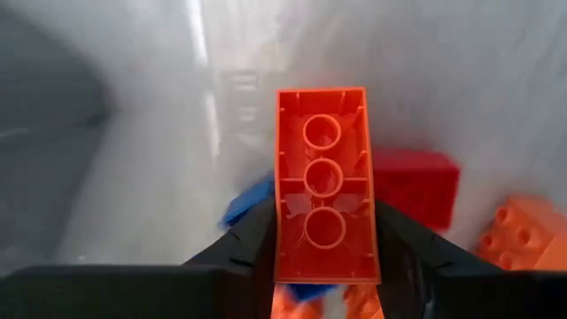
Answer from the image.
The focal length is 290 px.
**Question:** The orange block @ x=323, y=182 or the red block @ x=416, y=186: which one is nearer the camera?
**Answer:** The orange block

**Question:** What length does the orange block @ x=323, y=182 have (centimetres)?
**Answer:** 6.1 centimeters

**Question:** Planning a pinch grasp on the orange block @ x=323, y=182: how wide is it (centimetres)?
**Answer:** 2.9 centimeters

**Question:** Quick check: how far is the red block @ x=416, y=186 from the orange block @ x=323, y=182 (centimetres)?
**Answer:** 4.6 centimeters

